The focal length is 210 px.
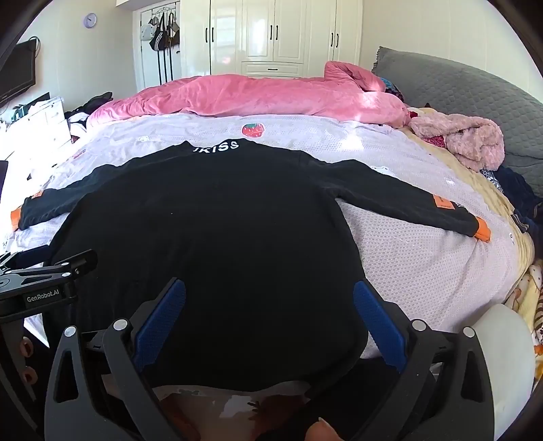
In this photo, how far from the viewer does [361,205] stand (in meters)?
0.25

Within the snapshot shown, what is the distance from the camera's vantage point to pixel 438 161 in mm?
444

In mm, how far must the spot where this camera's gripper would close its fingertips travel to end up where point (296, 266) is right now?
74

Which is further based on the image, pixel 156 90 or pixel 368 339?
pixel 156 90

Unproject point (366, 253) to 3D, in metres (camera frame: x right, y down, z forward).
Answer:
(0.105, 0.033, 0.208)

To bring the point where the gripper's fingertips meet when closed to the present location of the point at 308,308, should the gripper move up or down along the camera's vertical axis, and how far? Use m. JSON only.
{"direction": "down", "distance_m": 0.039}

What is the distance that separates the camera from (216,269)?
0.633 ft

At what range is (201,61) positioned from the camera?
6.317ft

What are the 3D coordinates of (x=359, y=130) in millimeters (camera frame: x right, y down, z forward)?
(269, -277, 538)

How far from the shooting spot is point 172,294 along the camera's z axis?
3.69 inches

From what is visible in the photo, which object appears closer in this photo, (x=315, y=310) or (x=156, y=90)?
(x=315, y=310)

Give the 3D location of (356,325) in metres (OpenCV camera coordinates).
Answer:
(0.077, 0.091, 0.159)

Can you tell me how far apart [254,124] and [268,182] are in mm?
279

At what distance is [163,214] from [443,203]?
462mm

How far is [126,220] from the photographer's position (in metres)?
0.23

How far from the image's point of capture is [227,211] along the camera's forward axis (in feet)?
0.83

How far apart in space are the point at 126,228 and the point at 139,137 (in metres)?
0.41

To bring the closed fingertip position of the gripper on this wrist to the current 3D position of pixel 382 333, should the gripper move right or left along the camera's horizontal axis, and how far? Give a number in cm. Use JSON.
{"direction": "right", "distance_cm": 4.8}

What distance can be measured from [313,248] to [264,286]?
6.5 cm

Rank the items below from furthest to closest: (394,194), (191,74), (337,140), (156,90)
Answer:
(191,74), (156,90), (337,140), (394,194)

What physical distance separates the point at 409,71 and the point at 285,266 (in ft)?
6.25

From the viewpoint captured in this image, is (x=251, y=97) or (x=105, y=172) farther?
(x=251, y=97)

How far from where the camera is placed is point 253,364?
13.6 centimetres

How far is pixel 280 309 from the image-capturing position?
17.0 cm

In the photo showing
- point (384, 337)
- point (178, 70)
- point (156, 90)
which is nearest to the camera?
point (384, 337)

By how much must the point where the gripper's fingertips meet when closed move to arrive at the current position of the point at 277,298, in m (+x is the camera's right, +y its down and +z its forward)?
(0.005, 0.030, 0.048)

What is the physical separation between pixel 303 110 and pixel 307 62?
2329mm
